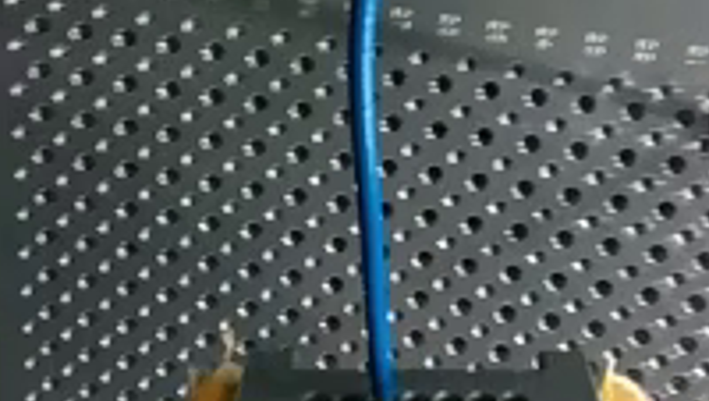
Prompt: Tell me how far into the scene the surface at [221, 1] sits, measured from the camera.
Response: about 45.8 cm

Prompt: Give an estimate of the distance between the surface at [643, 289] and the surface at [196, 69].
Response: about 21.7 cm

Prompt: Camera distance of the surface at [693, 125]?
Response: about 43.2 cm

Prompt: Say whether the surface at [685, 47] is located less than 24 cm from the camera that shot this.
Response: no

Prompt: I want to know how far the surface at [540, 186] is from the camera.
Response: about 45.3 cm

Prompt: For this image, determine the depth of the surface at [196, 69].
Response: about 47.4 cm

